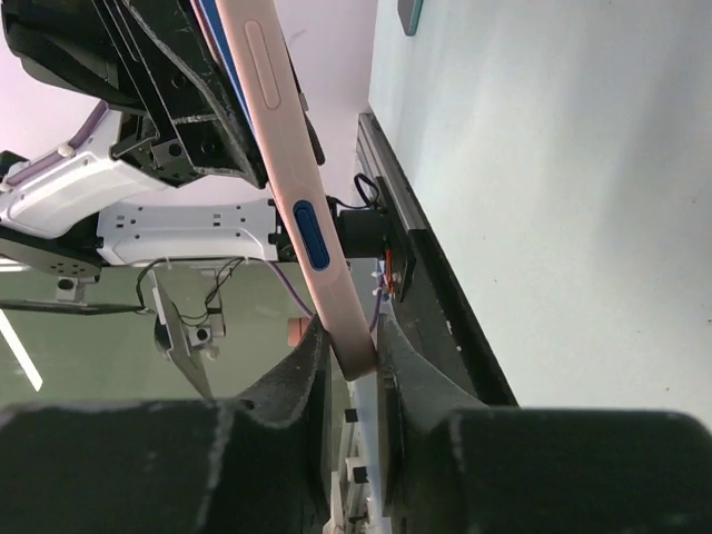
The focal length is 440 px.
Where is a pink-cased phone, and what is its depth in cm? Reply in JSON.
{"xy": [250, 22], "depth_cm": 9.1}
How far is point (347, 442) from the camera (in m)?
0.940
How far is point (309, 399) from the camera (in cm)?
7.7
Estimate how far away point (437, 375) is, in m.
0.091
